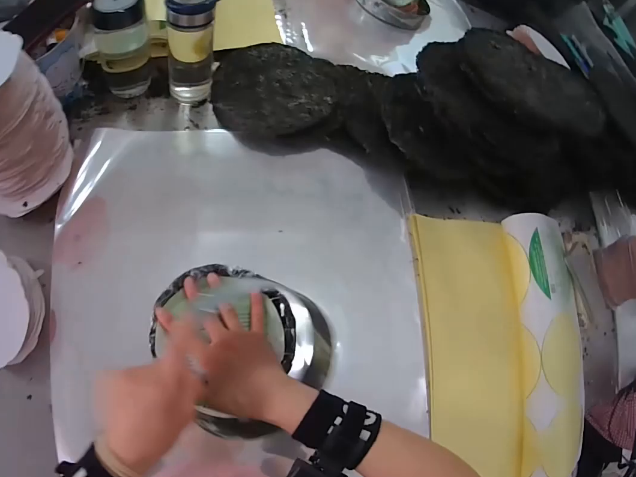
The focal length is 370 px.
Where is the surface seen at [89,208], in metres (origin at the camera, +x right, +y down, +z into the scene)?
(-0.305, -0.050, 0.428)

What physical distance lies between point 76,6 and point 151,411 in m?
0.57

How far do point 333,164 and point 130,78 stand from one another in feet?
1.20

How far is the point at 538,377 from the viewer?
1.709 ft

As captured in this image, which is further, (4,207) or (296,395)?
(4,207)

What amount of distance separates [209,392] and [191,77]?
450mm

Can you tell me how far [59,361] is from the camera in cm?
36.2

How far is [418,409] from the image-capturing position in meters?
0.47

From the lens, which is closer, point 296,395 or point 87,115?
point 296,395

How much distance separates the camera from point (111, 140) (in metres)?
0.47

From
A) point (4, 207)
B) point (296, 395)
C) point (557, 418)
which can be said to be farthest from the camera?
point (557, 418)

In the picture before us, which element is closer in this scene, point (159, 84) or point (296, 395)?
point (296, 395)

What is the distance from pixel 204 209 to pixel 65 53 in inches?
12.95

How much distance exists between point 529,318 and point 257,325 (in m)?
0.46

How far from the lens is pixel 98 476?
22.4 centimetres

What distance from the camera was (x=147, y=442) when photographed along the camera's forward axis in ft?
0.79

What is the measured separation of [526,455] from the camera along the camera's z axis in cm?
49.5

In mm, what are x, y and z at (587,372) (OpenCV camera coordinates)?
(635, 264, 632)

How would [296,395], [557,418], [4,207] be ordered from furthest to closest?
[557,418] > [4,207] > [296,395]

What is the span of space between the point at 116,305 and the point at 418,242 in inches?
17.17

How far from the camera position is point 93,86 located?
0.50 m

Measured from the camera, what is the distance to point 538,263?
1.868 ft

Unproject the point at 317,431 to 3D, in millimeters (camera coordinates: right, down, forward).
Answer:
(5, 182, 317)
